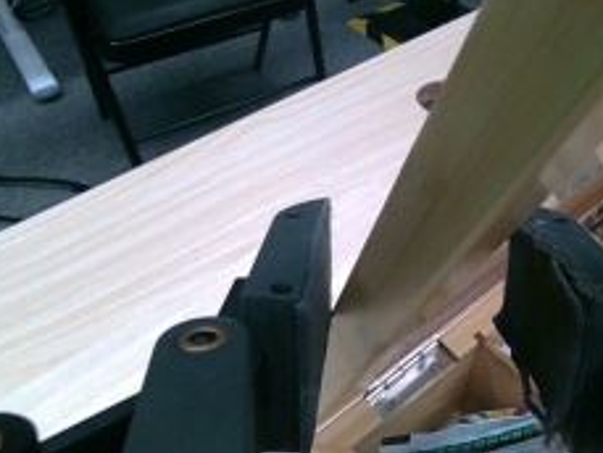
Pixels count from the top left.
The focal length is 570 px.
Estimate the true distance between pixel (143, 135) and pixel (201, 190). -> That's roughly 1.060 m.
How far from the camera would you say pixel (425, 254) is? -> Somewhere near 0.084 m.
In this picture, how far from the camera is pixel (88, 146)? -> 1.460 m from the camera.
